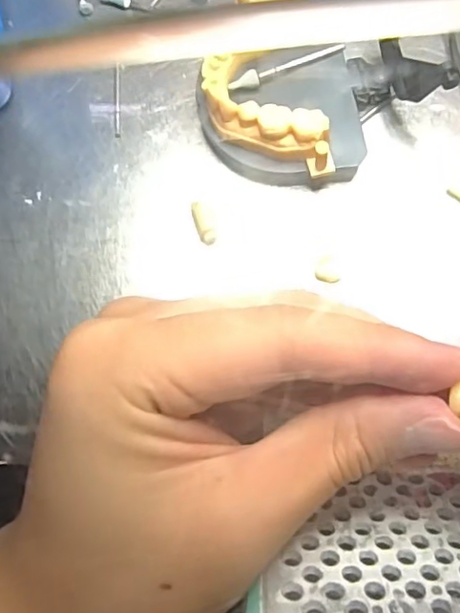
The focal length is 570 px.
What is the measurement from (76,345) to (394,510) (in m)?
0.10

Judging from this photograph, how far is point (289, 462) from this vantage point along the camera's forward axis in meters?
0.14

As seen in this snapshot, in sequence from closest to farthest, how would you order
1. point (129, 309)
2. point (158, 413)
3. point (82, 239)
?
point (158, 413) < point (129, 309) < point (82, 239)

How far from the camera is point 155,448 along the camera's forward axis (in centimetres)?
13.0

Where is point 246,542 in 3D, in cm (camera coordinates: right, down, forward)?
(0.4, 5.1, 13.2)

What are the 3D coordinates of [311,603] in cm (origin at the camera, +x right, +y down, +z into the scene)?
(2.0, 7.0, 14.3)

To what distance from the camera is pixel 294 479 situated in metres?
0.13

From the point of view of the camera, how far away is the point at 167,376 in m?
0.13

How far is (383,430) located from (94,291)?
0.12m

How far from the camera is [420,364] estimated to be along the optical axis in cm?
12.7

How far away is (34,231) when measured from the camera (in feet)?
0.72

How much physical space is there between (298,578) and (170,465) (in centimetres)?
4.7

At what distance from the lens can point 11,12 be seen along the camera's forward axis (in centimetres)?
24.4

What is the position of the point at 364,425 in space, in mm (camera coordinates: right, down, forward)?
(32, 27, 134)

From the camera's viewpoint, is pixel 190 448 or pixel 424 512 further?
pixel 424 512

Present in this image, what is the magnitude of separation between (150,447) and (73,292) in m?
0.10

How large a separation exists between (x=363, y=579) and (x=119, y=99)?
190mm

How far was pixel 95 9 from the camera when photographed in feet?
0.79

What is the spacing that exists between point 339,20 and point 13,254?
0.523ft

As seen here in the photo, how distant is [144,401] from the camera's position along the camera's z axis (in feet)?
0.41

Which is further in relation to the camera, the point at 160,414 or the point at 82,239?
the point at 82,239

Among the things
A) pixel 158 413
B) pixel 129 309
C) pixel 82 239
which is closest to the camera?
pixel 158 413
